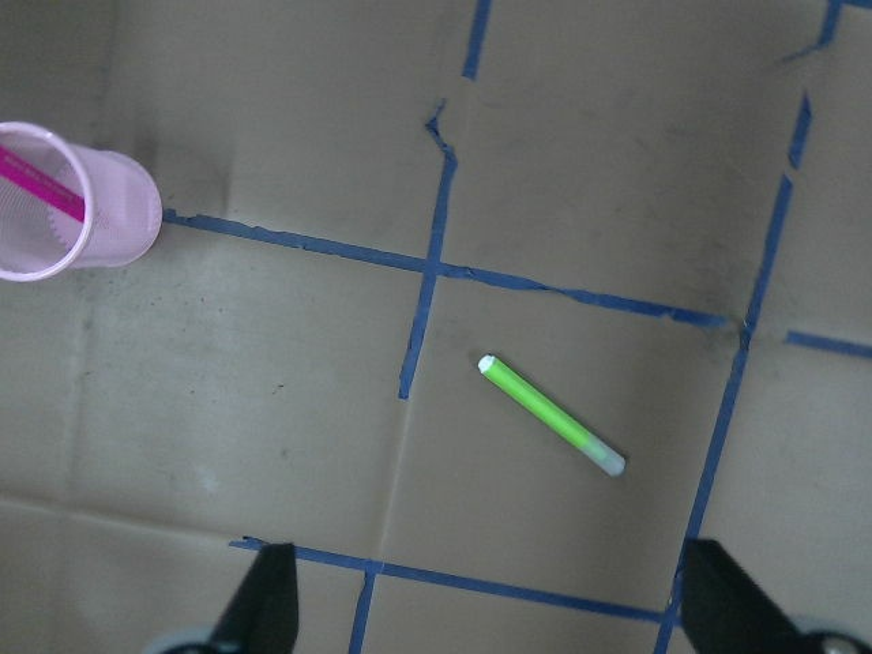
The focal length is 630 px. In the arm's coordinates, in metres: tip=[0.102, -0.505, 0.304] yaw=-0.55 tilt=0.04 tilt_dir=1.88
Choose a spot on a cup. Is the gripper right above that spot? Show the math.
Cup: pixel (116, 220)
Spot straight below the gripper: (470, 378)
Error right in the picture ≈ -0.220 m
Error up in the picture ≈ 0.114 m
Picture right, in the arm's axes = (cos(yaw), sin(yaw)) = (cos(-0.55), sin(-0.55)) = (0.853, -0.523)
Picture up, in the arm's axes = (-sin(yaw), cos(yaw)) = (0.523, 0.853)
Move = error right × picture right + error up × picture up = -0.220 × (0.853, -0.523) + 0.114 × (0.523, 0.853) = (-0.128, 0.212) m
New position = tip + move = (0.102, -0.505) + (-0.128, 0.212) = (-0.026, -0.293) m
Distance to move = √((-0.128)² + 0.212²) = 0.248 m
Lined up (within 0.02 m)? 0.248 ≥ 0.02, so no
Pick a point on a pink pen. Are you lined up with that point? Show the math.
Pink pen: pixel (41, 184)
Spot straight below the gripper: (470, 378)
Error right in the picture ≈ -0.262 m
Error up in the picture ≈ 0.136 m
Picture right, in the arm's axes = (cos(yaw), sin(yaw)) = (cos(-0.55), sin(-0.55)) = (0.853, -0.523)
Picture up, in the arm's axes = (-sin(yaw), cos(yaw)) = (0.523, 0.853)
Move = error right × picture right + error up × picture up = -0.262 × (0.853, -0.523) + 0.136 × (0.523, 0.853) = (-0.152, 0.253) m
New position = tip + move = (0.102, -0.505) + (-0.152, 0.253) = (-0.050, -0.252) m
Distance to move = √((-0.152)² + 0.253²) = 0.295 m
Lined up (within 0.02 m)? 0.295 ≥ 0.02, so no
